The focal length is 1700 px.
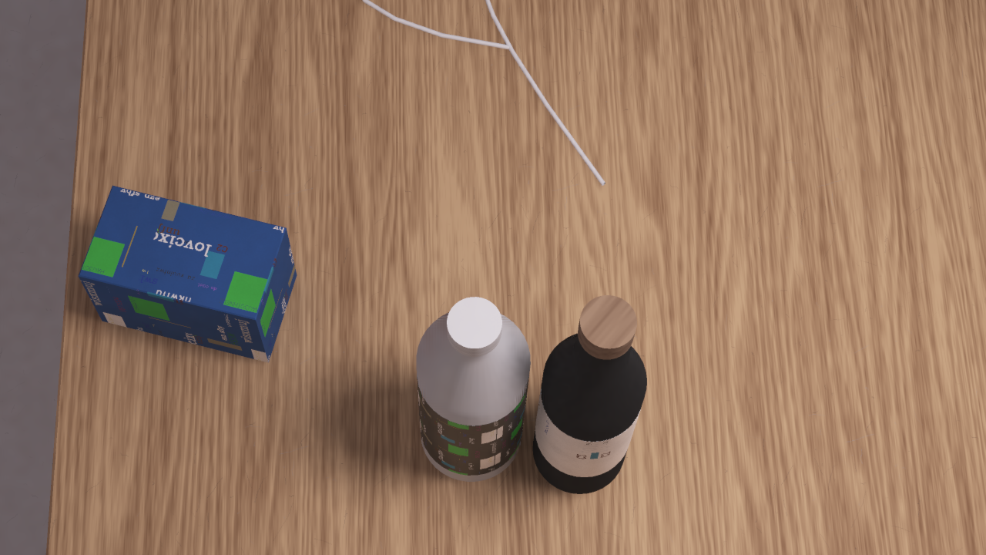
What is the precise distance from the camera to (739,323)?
1.141 m

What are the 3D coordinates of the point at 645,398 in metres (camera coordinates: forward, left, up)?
(1.119, -0.100, -0.080)

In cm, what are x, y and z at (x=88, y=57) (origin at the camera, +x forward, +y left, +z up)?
(120.7, 28.7, 15.6)

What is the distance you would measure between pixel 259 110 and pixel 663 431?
0.360 m

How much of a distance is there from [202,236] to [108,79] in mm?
195

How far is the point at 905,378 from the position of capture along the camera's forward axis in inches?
44.41

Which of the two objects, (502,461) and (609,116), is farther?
(609,116)

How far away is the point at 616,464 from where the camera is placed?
105.9 centimetres

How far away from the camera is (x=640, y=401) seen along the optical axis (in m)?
0.970

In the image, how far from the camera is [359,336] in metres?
1.131

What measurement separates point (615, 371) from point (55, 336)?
1.215 meters

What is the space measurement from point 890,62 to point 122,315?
0.566 metres

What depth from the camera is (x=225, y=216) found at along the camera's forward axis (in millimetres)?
1075

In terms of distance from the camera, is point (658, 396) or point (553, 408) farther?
point (658, 396)

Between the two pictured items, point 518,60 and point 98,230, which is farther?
point 518,60

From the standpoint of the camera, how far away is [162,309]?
42.38 inches

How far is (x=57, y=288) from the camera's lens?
2.014 meters

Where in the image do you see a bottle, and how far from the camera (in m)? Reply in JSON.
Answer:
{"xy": [590, 399], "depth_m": 0.946}
